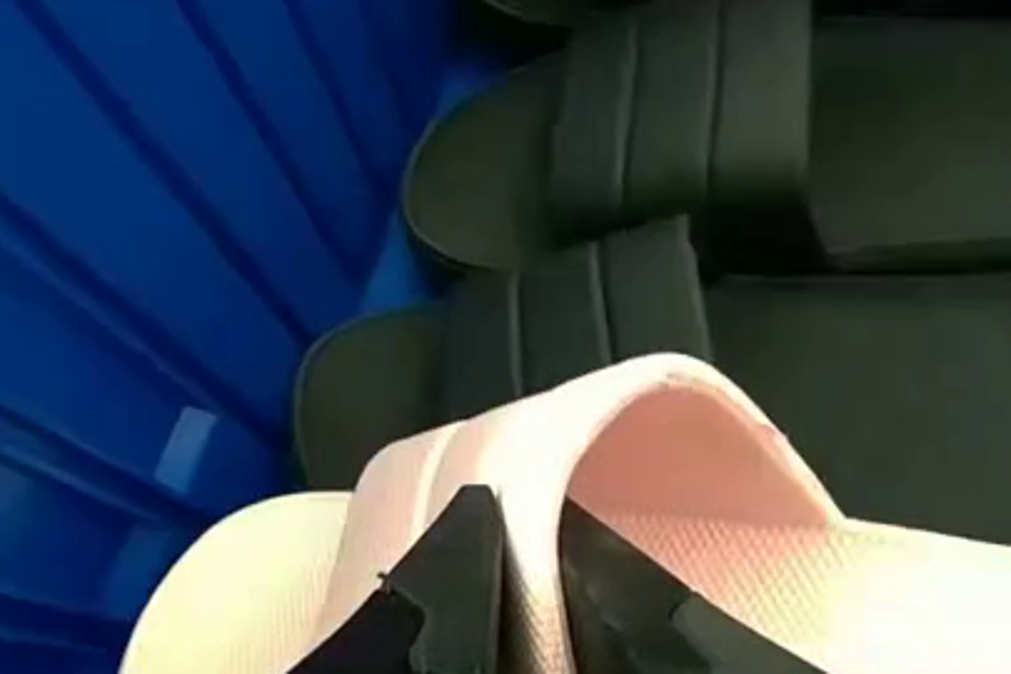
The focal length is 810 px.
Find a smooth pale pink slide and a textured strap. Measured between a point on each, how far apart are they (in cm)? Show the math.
Smooth pale pink slide: at (902, 607), depth ≈ 14.3 cm
Textured strap: at (602, 303), depth ≈ 18.1 cm
Gap in the image plane ≈ 7.4 cm
Depth gap = 18.1 - 14.3 = 3.8 cm
Total distance = sqrt(gap in the image plane^2 + depth gap^2) = sqrt(7.4^2 + 3.8^2) = 8.3 cm
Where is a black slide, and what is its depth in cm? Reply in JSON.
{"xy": [862, 146], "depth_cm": 22.8}
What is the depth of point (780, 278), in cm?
22.4
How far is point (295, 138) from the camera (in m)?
0.215
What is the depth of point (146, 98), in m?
0.160
